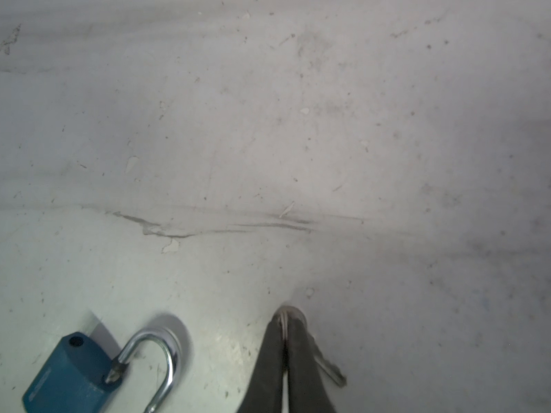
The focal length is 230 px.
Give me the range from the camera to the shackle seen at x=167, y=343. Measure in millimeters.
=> about 118 millimeters
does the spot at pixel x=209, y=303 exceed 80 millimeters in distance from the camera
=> yes
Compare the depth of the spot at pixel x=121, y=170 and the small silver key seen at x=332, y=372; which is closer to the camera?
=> the small silver key seen at x=332, y=372
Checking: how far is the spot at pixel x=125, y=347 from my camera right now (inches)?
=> about 4.7 inches
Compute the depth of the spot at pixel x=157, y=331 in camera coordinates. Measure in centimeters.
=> about 12.0 centimeters
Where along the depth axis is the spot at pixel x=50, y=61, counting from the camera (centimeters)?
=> about 17.2 centimeters
